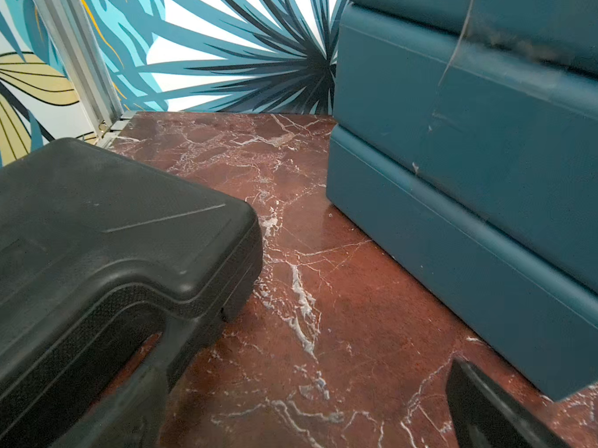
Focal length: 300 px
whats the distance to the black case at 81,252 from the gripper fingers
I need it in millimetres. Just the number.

135

